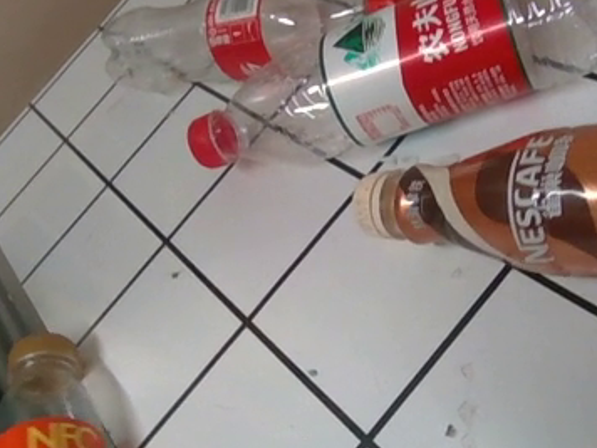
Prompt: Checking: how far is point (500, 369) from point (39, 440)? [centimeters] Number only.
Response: 21.9

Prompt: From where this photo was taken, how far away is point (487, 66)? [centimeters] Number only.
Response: 29.8

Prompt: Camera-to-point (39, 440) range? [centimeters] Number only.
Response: 31.8

